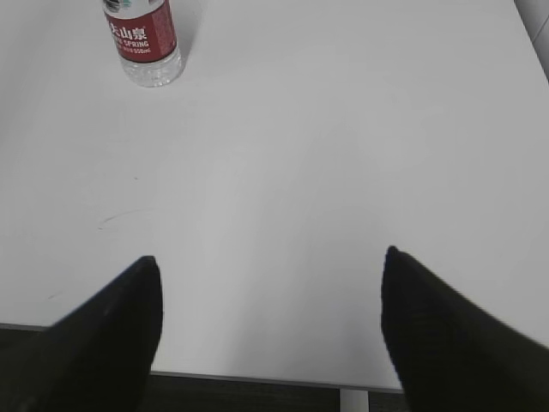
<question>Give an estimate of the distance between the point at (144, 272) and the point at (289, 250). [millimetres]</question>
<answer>258 millimetres.</answer>
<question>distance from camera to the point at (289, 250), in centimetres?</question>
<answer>35.9 centimetres.</answer>
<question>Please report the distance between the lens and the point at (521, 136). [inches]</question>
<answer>16.9 inches.</answer>
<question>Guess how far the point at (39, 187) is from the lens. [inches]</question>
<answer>15.5 inches.</answer>
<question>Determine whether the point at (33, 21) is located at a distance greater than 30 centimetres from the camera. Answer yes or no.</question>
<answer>Yes.</answer>
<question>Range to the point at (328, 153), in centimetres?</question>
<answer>41.7 centimetres.</answer>
